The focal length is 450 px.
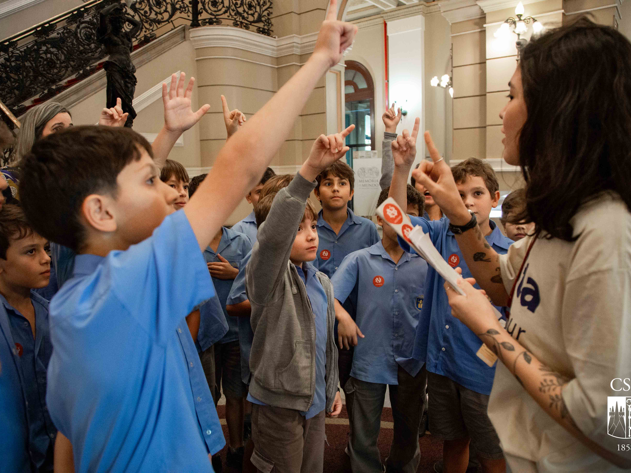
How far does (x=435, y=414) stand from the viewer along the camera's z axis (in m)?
2.05

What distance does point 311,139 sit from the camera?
7.57 m

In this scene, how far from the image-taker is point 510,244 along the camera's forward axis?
1941 millimetres

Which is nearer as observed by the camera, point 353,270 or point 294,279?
point 294,279

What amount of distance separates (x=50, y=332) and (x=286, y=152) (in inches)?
264

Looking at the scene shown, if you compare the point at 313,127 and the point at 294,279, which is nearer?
the point at 294,279

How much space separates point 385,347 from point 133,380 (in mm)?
1646

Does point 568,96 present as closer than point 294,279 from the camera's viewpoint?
Yes

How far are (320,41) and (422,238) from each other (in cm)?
54

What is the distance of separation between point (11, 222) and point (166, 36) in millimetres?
5971

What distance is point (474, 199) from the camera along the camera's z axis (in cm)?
219

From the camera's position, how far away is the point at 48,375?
83 centimetres

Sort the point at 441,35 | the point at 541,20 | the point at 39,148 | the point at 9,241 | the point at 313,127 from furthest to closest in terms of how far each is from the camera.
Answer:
the point at 441,35, the point at 313,127, the point at 541,20, the point at 9,241, the point at 39,148

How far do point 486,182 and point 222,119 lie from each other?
582 centimetres

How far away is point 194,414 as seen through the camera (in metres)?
0.95

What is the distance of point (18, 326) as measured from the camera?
4.77 ft

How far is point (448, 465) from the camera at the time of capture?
2.10 meters

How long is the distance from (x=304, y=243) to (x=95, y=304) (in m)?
1.19

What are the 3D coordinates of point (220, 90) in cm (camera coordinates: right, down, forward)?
(-149, -229, 701)

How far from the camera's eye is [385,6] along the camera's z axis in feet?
35.8

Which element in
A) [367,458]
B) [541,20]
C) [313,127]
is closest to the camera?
[367,458]

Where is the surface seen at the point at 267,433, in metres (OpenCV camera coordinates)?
(-0.19, 0.76, 1.73)

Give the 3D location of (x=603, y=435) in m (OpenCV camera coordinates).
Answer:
(0.54, 0.38, 0.85)
